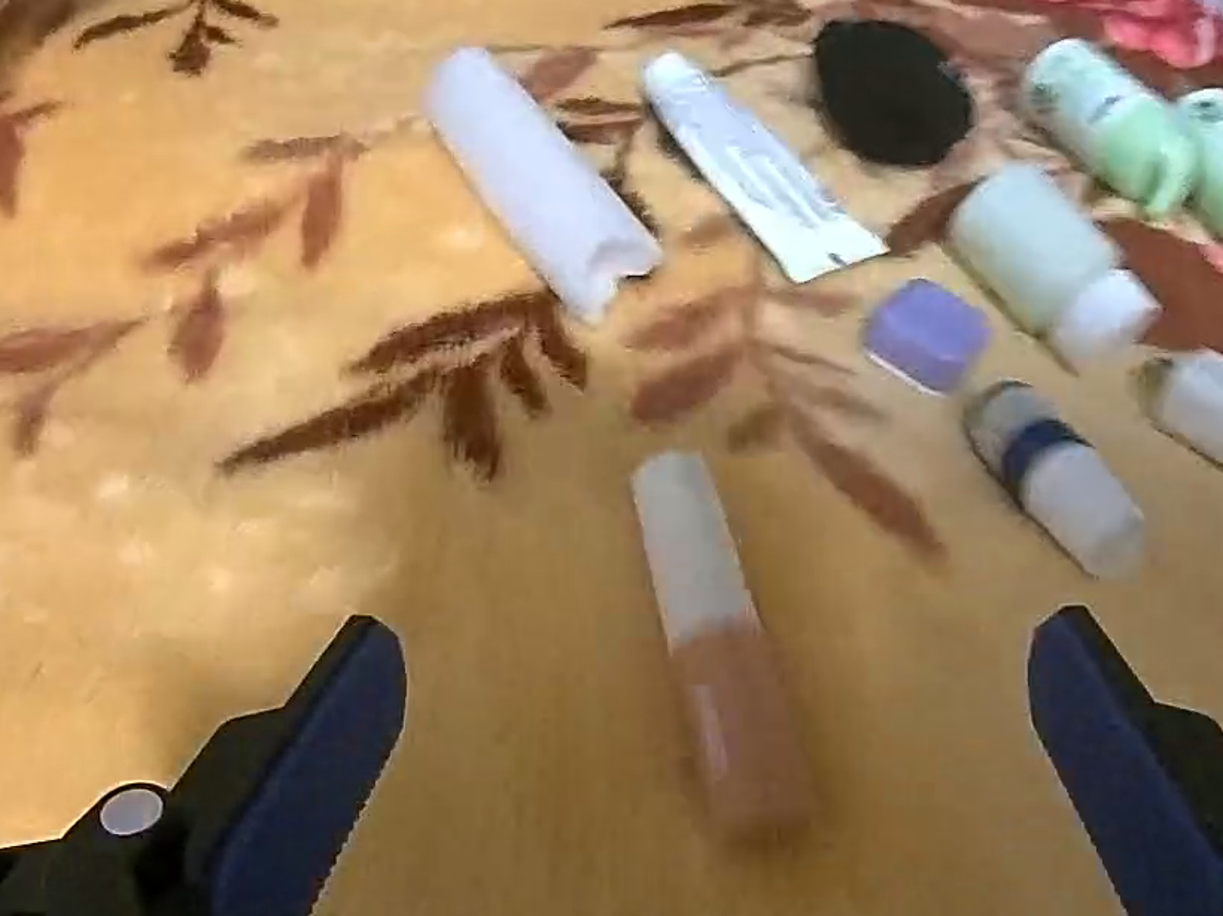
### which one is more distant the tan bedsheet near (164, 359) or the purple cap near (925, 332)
the purple cap

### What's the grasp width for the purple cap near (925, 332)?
approximately 3.2 cm

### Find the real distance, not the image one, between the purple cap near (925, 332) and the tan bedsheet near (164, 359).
approximately 21.3 cm

